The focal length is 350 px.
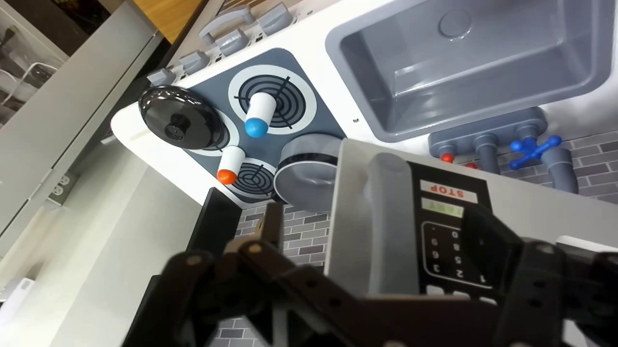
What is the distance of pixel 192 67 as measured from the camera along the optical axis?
49.4 centimetres

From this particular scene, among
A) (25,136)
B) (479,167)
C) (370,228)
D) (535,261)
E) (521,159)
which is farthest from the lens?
(25,136)

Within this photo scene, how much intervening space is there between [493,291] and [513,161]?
31.1 cm

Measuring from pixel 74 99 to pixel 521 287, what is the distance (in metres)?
1.03

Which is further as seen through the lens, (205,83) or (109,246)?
(109,246)

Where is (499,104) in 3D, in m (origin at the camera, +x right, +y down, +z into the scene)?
(0.225, -0.084, 0.419)

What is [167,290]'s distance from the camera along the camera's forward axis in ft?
0.31

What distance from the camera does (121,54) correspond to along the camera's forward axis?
102.0 cm

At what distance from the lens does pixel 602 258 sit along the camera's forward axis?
113 millimetres

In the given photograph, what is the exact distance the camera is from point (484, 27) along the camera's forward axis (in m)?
0.43

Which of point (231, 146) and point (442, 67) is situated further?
point (231, 146)

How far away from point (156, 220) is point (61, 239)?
0.834ft

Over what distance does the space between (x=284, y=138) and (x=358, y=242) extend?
0.38 m

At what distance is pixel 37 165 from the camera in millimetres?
774

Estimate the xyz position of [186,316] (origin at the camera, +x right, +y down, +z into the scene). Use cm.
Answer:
(-3.0, 3.5, 8.7)

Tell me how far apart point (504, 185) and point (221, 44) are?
40.0 centimetres

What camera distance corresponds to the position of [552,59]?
1.338 feet

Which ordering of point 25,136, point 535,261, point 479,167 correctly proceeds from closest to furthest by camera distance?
point 535,261, point 479,167, point 25,136

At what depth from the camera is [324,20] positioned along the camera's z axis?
0.38 meters

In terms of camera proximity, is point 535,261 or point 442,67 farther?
point 442,67

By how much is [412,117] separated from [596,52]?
0.651 feet

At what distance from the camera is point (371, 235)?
0.16m

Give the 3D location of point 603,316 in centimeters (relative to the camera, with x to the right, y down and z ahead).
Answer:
(9.4, 4.5, 11.3)
